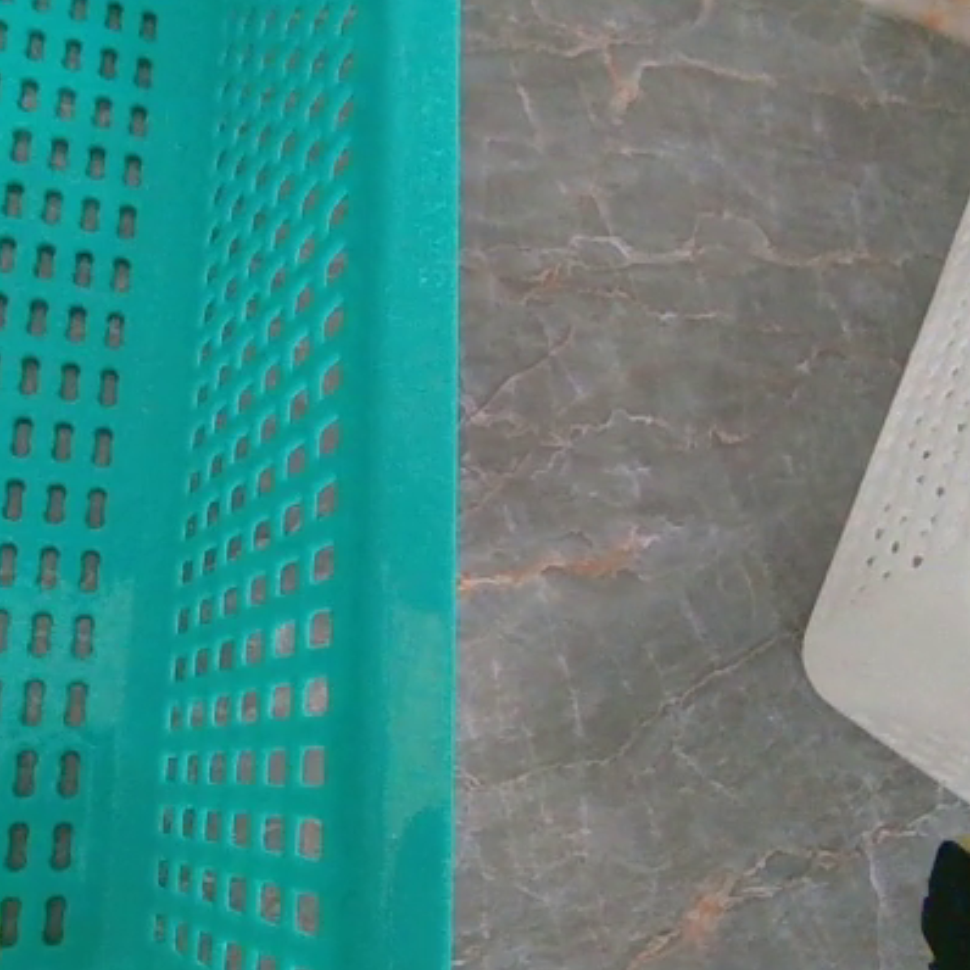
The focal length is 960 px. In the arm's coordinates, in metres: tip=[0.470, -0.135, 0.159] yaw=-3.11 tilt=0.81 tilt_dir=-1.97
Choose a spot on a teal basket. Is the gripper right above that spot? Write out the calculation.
Teal basket: at (64, 240)
Going straight down, the gripper lands at: (327, 864)
Offset right in the picture ≈ -0.045 m
Offset up in the picture ≈ 0.140 m
Picture right, in the arm's axes = (cos(yaw), sin(yaw)) = (cos(-3.11), sin(-3.11)) = (-1.000, -0.032)
Picture up, in the arm's axes = (-sin(yaw), cos(yaw)) = (0.032, -1.000)
Move = offset right × picture right + offset up × picture up = -0.045 × (-1.000, -0.032) + 0.140 × (0.032, -1.000) = (0.049, -0.139) m
Goal = tip + move = (0.470, -0.135) + (0.049, -0.139) = (0.519, -0.274) m
Length of the move = √(0.049² + (-0.139)²) = 0.147 m
Lined up (within 0.02 m)? 0.147 ≥ 0.02, so no
